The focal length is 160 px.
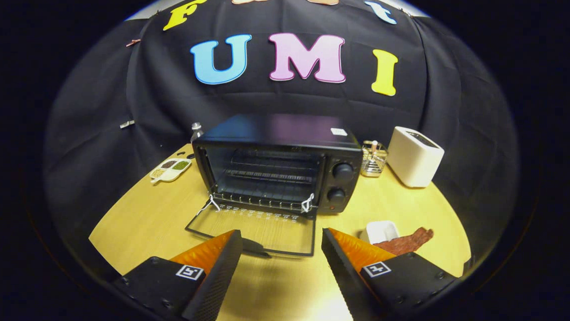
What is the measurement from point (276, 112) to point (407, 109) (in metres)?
0.757

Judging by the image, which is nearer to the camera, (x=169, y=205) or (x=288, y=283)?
(x=288, y=283)

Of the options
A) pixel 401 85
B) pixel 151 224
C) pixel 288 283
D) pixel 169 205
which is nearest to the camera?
pixel 288 283

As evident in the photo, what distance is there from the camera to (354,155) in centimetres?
26.2

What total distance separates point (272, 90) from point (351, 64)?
419mm

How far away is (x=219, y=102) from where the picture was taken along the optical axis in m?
0.716

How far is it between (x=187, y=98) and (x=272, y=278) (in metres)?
0.882

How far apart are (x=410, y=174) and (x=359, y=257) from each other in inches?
19.16

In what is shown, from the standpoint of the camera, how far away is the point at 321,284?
197 millimetres

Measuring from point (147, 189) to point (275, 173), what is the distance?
482mm

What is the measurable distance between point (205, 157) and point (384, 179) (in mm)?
535

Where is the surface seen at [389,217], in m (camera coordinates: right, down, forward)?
(0.267, 0.161, 0.329)

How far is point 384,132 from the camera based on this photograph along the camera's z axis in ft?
2.586

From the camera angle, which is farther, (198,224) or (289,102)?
(289,102)

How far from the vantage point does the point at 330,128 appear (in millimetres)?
352

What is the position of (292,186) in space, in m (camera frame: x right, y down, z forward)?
(0.018, 0.074, 0.404)

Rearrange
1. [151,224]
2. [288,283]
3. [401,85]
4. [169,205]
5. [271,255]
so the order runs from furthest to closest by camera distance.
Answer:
[401,85], [169,205], [151,224], [271,255], [288,283]

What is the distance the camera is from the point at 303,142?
276 mm

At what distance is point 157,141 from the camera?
72.6 cm

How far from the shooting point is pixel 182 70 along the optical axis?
582mm

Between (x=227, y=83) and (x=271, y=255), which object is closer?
(x=271, y=255)

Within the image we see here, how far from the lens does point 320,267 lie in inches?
9.22

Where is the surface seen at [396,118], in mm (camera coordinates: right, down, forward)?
(628, -278, 742)
